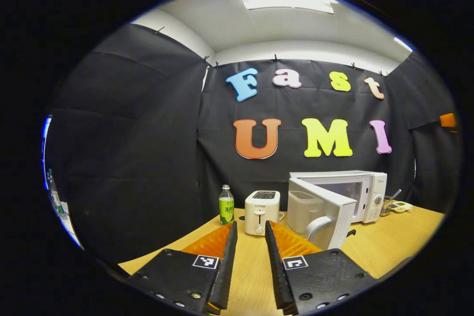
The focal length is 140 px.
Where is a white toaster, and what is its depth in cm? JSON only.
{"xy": [262, 206], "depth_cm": 43.3}
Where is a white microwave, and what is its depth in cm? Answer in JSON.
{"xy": [358, 186], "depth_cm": 42.8}
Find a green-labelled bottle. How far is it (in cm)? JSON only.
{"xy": [226, 205], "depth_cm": 48.9}
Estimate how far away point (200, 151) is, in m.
0.854
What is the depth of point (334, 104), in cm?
81.5
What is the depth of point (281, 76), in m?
0.889
